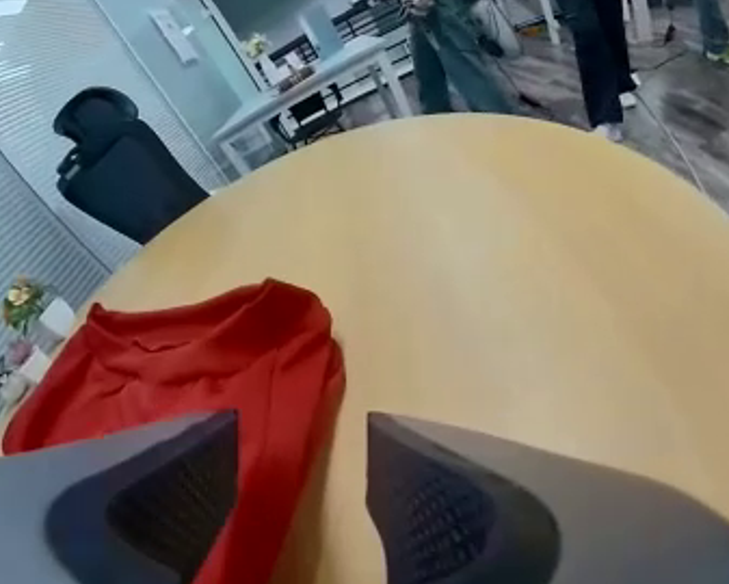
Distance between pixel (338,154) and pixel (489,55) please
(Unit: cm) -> roughly 144 centimetres
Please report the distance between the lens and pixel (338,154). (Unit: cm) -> roughly 46 centimetres
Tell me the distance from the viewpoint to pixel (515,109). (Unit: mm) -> roughly 1564 millimetres
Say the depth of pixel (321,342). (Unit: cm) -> roughly 19 centimetres
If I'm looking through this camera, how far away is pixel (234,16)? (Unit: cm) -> roughly 303 centimetres
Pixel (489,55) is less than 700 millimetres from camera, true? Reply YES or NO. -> NO
